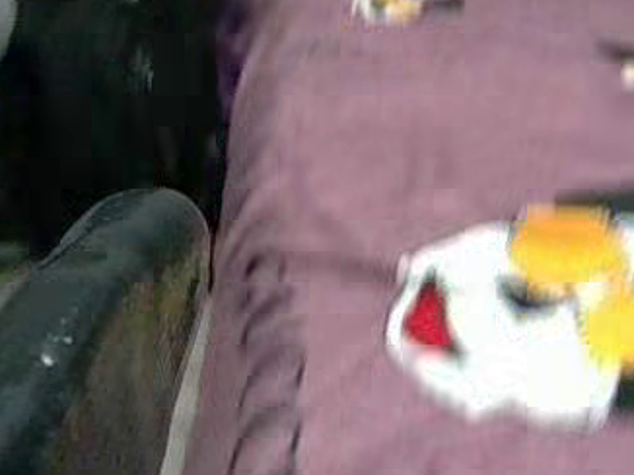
Q1. Identify whichever of the spot at 613,86 and the spot at 364,150 lies farther from the camera.
A1. The spot at 613,86.

Q2. From where this photo was taken, how far away is the spot at 249,433?
A2. 37.8cm.

Q3. How much extra distance from the camera does the spot at 146,69 have compared with the spot at 599,73?
A3. 37.3cm.

Q4. what is distance of the spot at 596,143 to the camera
A4. 57.5cm.

Q5. What depth would a depth sensor at the camera report for the spot at 440,444?
A5. 32.7cm.

